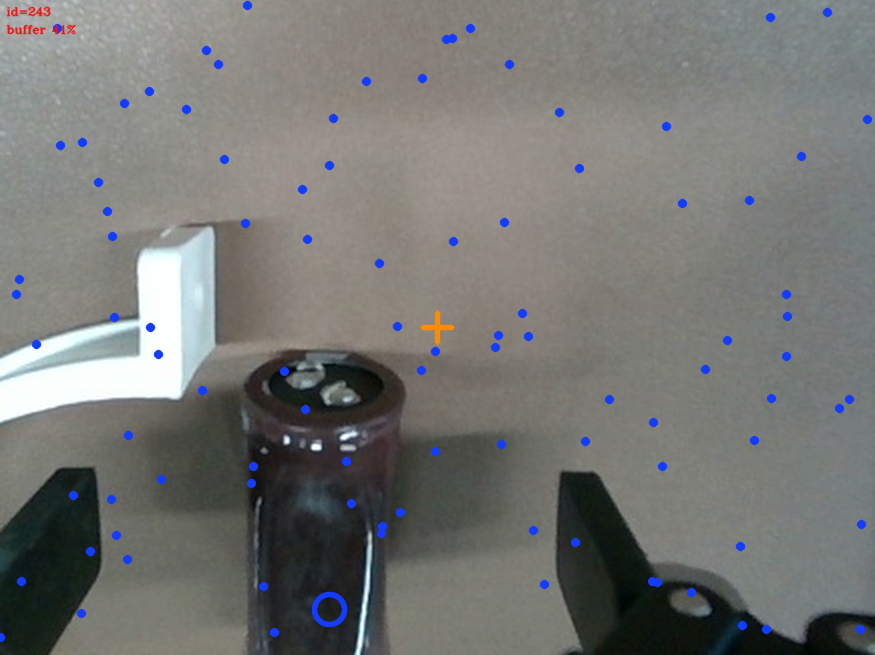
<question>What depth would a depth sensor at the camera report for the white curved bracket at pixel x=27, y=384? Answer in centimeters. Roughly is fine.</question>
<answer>Approx. 13 cm</answer>
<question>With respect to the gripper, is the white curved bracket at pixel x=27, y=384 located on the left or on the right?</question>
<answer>Left</answer>
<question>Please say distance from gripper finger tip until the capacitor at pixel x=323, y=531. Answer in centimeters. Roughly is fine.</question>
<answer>Approx. 3 cm</answer>
